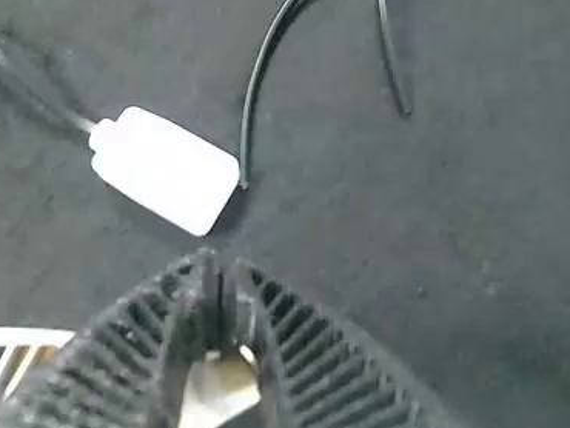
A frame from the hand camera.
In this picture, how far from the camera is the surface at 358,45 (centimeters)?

28.1 centimeters.

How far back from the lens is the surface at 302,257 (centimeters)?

26.5 centimeters or so.

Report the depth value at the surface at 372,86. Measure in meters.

Its depth is about 0.279 meters.

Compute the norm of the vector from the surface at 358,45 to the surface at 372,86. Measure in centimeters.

Around 1.8 centimeters, point to point.

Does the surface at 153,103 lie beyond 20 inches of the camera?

Nope.

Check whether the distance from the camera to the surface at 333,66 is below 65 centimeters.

Yep.

